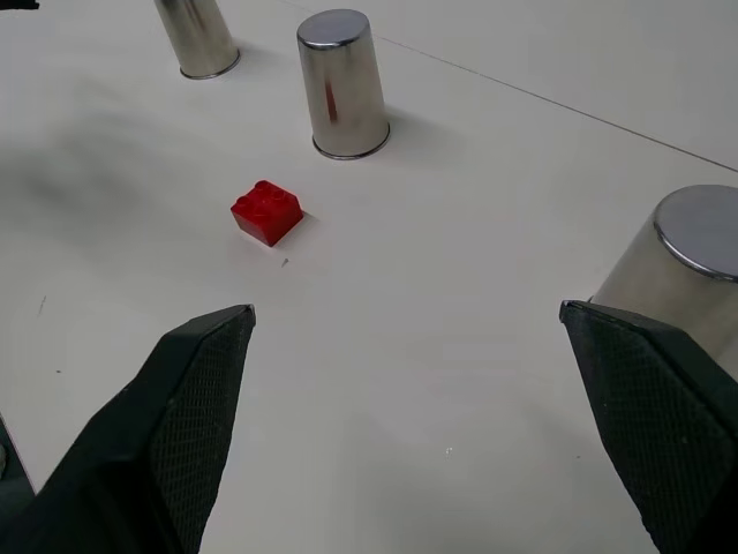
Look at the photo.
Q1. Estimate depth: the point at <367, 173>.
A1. around 30.7 cm

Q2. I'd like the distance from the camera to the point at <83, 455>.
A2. around 5.7 cm

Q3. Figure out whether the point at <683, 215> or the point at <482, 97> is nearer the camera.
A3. the point at <683, 215>

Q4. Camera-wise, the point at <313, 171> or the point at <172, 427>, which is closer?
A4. the point at <172, 427>

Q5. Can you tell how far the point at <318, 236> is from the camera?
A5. around 27.9 cm

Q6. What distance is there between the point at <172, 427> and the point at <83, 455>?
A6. around 1.1 cm

